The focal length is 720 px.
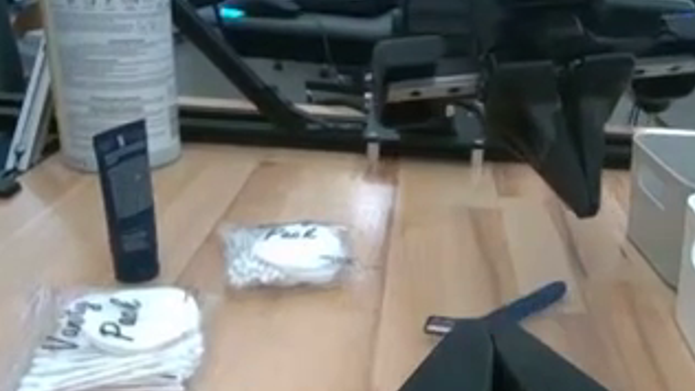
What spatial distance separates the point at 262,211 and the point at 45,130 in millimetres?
246

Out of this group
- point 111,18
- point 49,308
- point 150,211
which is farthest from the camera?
point 111,18

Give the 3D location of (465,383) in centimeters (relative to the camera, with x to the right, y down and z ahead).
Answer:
(1.3, 2.1, 7.9)

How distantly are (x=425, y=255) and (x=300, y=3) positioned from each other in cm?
79.5

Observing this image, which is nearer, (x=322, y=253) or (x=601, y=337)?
(x=601, y=337)

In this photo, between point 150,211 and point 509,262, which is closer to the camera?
point 150,211

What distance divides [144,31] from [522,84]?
40.1 cm

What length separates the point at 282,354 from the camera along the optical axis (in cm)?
39.9

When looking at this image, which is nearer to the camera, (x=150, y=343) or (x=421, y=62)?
(x=421, y=62)

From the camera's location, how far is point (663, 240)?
48.8cm

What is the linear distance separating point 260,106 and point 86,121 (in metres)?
0.17

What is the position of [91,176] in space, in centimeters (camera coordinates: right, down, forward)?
(-22.3, -1.6, 65.6)

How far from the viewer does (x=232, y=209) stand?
1.944ft

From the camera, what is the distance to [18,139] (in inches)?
26.88

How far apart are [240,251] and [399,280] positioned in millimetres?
109

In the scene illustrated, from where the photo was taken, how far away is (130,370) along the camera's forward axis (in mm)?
363

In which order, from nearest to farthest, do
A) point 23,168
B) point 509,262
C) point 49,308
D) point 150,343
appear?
point 150,343
point 49,308
point 509,262
point 23,168

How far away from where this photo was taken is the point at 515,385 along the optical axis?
0.262 ft

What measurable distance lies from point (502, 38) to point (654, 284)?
24.6cm

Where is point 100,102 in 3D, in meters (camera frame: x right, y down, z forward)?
(-0.210, -0.079, 0.641)

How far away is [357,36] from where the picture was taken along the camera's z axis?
1109 millimetres

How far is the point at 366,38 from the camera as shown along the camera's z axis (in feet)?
3.63

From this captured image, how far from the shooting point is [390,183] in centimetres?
66.6
